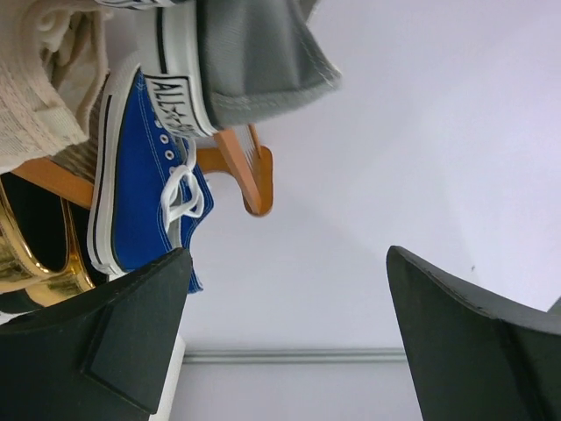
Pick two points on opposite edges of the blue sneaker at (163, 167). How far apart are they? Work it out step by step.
True size ≈ 11.3 cm
Edges: (98, 161), (201, 172)
Apparent size = √((201 − 98)² + (172 − 161)²) = 104 px
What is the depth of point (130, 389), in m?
0.095
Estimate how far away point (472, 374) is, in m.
0.078
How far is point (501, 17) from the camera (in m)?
0.390
